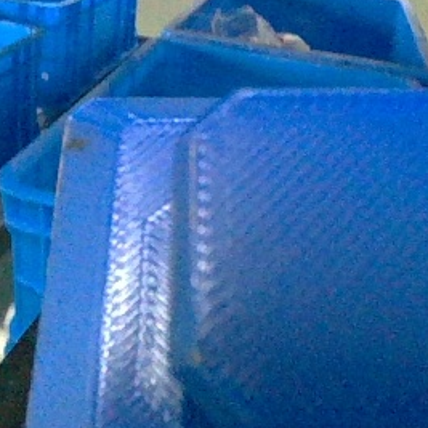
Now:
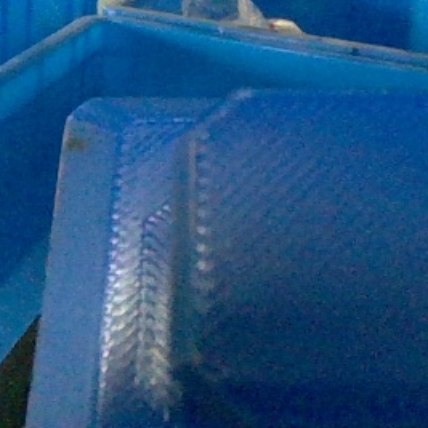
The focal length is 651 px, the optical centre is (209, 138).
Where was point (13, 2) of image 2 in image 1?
[82, 24]
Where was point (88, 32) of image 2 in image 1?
[156, 50]
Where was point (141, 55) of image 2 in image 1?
[191, 66]
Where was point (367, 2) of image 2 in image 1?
[358, 19]
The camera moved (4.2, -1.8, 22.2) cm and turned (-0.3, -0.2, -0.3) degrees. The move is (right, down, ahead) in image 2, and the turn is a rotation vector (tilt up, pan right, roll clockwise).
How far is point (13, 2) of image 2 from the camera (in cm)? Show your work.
Match in image 1: (82, 24)
Lens distortion: small
Without the rotation = (82, 24) rotated by (0.3, 0.2, 0.3) degrees = (85, 20)
Shift in x = 85 - 13 = 72 px
Pixels from centre = 85 - 209 = -124 px
Depth = (focal length · move right - pixels from centre · move ahead) / shift = (651 · 4.2 - (-124) · 22.2) / 72 = (2734.2 - (-2752.8)) / 72 = 5487 / 72 = 76.2 cm
